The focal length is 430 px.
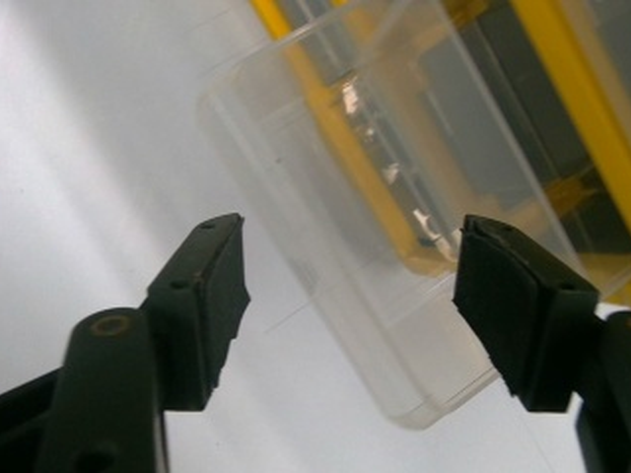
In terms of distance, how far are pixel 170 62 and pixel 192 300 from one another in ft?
0.903

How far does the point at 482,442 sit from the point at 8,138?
41.9cm

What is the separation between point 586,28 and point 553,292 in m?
0.086

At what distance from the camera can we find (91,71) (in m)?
0.289

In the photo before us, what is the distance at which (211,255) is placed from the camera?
3.32 inches

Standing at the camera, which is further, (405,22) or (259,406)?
(259,406)

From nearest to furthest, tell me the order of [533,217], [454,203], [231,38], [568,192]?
[533,217] < [454,203] < [568,192] < [231,38]

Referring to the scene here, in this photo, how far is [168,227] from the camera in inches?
11.84

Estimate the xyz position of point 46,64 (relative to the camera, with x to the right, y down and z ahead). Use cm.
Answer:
(-17.9, -11.5, 28.3)

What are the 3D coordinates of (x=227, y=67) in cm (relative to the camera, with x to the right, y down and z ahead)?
(-6.3, -12.1, 30.7)

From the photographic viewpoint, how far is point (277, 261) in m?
0.317

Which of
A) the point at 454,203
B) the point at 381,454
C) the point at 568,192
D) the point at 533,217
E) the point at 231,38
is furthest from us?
the point at 381,454

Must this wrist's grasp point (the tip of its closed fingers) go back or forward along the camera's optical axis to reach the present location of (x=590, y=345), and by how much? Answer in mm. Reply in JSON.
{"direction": "back", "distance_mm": 38}

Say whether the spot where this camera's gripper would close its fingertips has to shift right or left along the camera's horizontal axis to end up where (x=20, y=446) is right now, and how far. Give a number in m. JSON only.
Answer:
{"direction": "left", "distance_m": 0.050}

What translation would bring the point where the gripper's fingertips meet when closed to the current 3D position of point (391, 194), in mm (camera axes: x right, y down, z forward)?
(45, -37, 192)

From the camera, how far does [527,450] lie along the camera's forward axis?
0.362 meters

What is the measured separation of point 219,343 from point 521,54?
209 mm

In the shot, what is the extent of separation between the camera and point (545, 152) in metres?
0.231

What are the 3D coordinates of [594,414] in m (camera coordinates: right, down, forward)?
(0.045, 0.029, 0.068)

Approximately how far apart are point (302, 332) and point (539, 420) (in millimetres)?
223

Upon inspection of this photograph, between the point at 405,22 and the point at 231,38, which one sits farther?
the point at 231,38

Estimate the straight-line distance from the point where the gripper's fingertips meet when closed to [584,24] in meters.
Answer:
0.092

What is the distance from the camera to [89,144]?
11.39 inches

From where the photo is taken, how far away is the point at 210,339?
0.077 metres

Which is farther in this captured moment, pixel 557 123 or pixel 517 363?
pixel 557 123

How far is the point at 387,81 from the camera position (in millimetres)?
196

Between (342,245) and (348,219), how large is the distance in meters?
0.020
